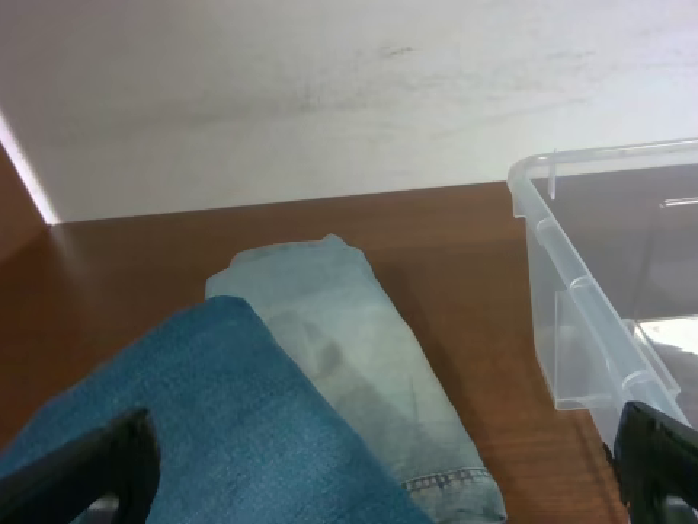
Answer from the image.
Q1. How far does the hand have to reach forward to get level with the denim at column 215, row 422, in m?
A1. Estimated 0.086 meters.

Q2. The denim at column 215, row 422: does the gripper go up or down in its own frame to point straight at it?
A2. It's down.

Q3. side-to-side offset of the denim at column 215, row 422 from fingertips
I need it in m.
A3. About 0.077 meters to the left, I think.

